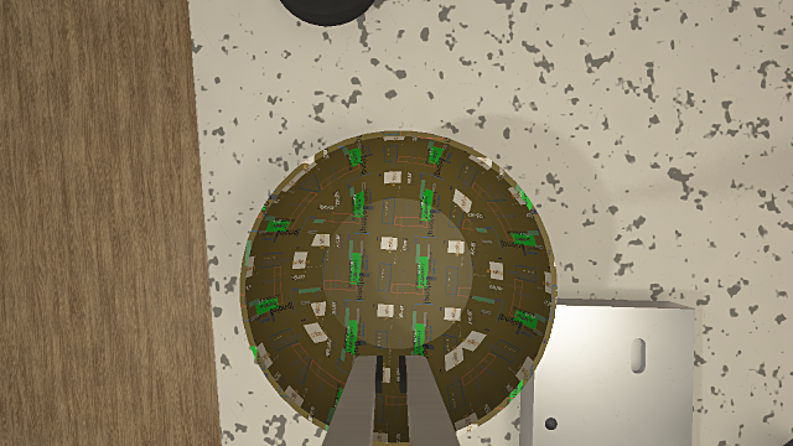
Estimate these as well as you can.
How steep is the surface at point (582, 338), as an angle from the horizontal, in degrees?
0
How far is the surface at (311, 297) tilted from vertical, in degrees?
41
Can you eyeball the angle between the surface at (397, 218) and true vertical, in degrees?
90
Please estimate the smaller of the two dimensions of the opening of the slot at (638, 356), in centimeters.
1.1
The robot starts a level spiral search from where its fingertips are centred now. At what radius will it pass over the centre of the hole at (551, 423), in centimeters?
15.3
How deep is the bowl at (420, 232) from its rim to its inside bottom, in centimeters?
7.3
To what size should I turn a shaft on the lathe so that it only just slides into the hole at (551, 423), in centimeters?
0.9
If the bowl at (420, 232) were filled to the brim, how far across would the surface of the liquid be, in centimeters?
18.0
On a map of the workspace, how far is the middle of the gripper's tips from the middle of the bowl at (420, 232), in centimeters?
0.8
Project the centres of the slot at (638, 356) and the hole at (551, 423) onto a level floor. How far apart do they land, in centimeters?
8.0
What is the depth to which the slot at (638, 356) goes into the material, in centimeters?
0.5
